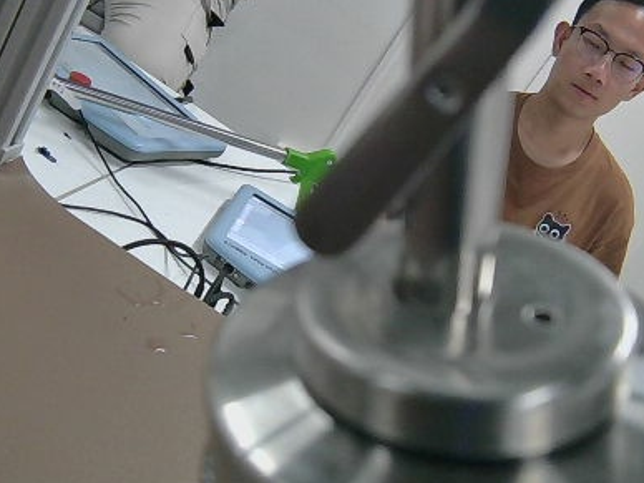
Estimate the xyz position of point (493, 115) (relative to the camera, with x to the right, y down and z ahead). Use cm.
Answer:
(3.0, -2.2, 13.3)

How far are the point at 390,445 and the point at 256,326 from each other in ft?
0.132

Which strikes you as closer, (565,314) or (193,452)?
(565,314)

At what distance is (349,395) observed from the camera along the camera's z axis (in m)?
0.135

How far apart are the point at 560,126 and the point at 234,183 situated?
685 millimetres

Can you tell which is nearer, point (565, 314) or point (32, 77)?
point (565, 314)

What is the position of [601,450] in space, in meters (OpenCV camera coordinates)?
(0.048, 0.036, 0.131)

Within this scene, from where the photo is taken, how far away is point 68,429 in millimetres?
443

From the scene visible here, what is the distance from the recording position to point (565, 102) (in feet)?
4.593

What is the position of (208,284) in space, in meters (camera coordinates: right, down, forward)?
(-0.121, 0.046, 0.824)

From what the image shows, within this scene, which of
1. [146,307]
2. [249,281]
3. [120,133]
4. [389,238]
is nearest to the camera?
[389,238]

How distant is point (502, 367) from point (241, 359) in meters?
0.051

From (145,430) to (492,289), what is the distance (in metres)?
0.368

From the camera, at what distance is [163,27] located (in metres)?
1.391

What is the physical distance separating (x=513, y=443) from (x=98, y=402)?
39.0 centimetres

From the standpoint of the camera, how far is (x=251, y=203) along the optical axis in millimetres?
1024

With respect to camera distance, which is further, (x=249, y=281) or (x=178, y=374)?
(x=249, y=281)

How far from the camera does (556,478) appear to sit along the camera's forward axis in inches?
5.01

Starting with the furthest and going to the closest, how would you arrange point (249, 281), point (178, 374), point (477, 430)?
point (249, 281)
point (178, 374)
point (477, 430)

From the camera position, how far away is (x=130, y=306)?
22.25 inches

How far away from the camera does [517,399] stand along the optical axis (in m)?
0.126

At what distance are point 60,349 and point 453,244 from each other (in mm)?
403

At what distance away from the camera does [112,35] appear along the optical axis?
4.386 ft
